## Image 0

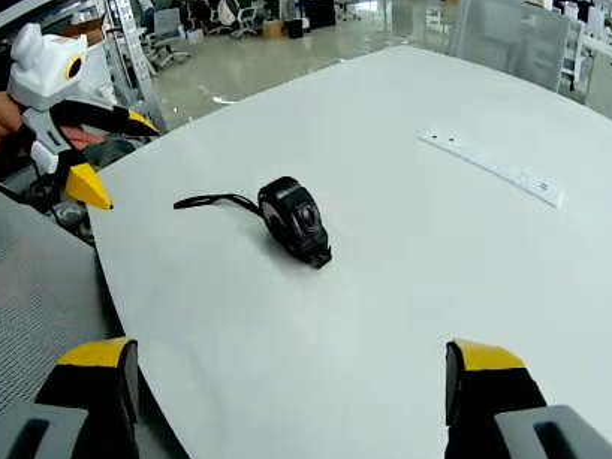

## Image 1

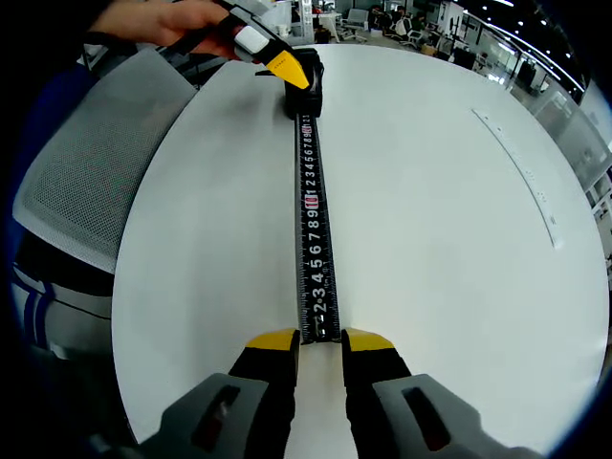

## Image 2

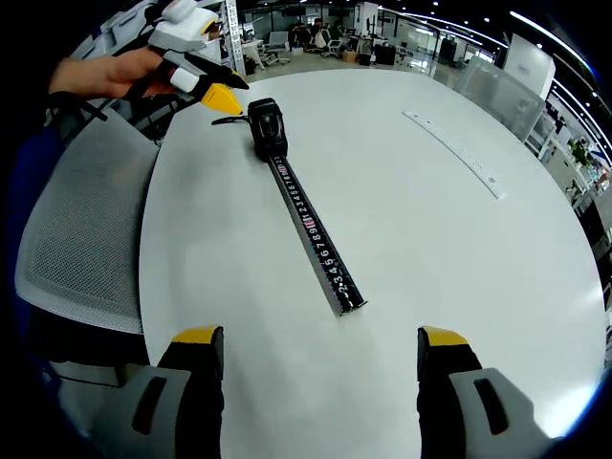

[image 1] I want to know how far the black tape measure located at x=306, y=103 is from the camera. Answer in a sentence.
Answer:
The black tape measure located at x=306, y=103 sits 20.1 cm from the camera.
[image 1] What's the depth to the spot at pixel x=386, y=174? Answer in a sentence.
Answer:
The z-distance from the camera to the spot at pixel x=386, y=174 is 17.8 cm.
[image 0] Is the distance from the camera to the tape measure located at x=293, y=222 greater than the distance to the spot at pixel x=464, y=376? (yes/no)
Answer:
Yes
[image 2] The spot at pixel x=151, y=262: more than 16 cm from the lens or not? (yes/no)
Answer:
Yes
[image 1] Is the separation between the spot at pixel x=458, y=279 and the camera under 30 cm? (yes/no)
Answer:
Yes
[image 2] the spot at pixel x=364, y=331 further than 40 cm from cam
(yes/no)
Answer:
No
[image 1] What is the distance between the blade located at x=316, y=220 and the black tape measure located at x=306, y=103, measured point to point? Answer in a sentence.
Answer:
The black tape measure located at x=306, y=103 lies at a distance from the blade located at x=316, y=220 of about 15.3 cm.
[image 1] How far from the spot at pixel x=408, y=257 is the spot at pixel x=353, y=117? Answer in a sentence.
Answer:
The distance separating the spot at pixel x=353, y=117 and the spot at pixel x=408, y=257 is roughly 18.3 cm.
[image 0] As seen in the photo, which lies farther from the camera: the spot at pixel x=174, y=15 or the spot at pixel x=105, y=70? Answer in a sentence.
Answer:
Comparing how far the spot at pixel x=174, y=15 and the spot at pixel x=105, y=70 are from the camera, the farther is the spot at pixel x=174, y=15.
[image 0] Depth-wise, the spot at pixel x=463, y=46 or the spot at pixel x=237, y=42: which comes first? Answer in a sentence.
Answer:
The nearer to the camera, of the spot at pixel x=463, y=46 and the spot at pixel x=237, y=42, is the spot at pixel x=463, y=46.
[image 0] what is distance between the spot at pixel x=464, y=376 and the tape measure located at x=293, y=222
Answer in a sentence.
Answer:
Going straight from the spot at pixel x=464, y=376 to the tape measure located at x=293, y=222 covers 28.1 cm.
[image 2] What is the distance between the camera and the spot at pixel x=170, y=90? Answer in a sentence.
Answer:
The distance between the lens and the spot at pixel x=170, y=90 is 15.9 cm.
